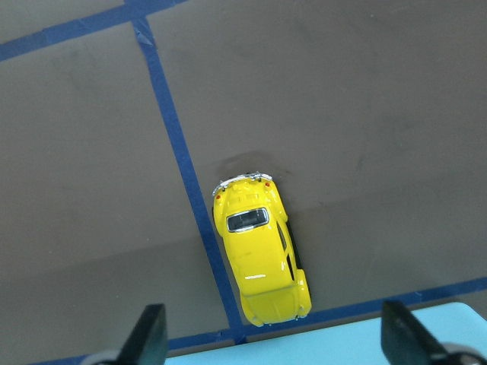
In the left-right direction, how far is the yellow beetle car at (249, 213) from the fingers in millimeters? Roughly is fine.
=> left: 10 millimeters
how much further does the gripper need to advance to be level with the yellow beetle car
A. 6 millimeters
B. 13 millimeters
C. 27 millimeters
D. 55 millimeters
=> D. 55 millimeters
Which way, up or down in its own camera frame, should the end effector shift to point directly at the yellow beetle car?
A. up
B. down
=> A. up
